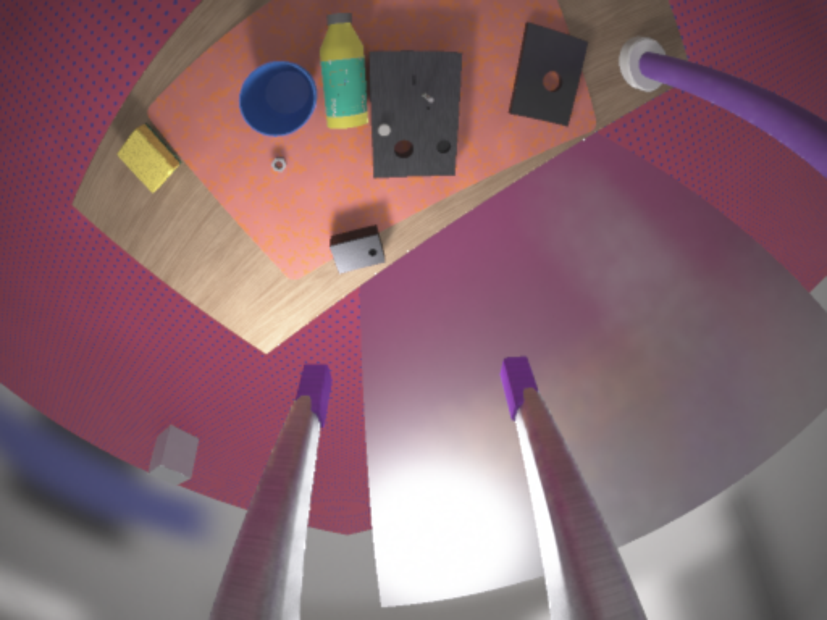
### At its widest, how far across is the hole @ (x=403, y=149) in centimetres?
2.7

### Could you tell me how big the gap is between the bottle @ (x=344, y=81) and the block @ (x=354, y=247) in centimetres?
16.8

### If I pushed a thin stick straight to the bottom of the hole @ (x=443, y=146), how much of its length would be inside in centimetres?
1.2

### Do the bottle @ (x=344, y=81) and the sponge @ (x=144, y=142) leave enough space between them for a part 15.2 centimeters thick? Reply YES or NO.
YES

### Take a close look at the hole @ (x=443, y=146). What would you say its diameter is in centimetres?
2.0

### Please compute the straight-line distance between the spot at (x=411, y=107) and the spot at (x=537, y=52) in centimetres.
19.4

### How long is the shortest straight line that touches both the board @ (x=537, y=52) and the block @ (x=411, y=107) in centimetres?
7.9

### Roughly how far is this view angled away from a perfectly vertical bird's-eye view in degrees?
43

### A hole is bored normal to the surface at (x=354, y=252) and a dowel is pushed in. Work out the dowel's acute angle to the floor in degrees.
90

